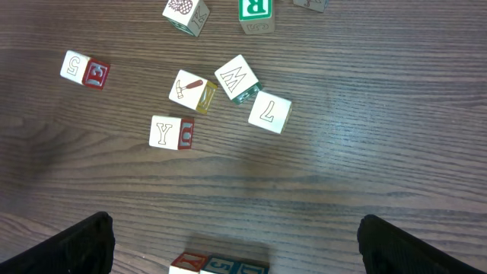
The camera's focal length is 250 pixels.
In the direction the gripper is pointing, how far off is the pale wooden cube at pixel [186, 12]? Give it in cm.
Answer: Estimated 18.7 centimeters.
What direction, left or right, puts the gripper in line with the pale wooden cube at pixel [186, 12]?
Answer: Easy: left.
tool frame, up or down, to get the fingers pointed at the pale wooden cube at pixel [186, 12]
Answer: In the gripper's own frame, the vertical direction toward the pale wooden cube at pixel [186, 12] is up.
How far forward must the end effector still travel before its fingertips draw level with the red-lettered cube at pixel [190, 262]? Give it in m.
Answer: Approximately 0.091 meters.
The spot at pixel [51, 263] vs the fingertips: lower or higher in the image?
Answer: In the image, the spot at pixel [51, 263] appears lower than the fingertips.
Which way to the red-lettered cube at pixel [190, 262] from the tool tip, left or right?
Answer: From what I can see, left.
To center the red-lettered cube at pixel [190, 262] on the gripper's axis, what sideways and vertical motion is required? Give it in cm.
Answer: It's 4.9 centimeters to the left and 13.7 centimeters down.
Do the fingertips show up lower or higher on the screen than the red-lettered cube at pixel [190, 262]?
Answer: In the shot, the fingertips appear higher than the red-lettered cube at pixel [190, 262].
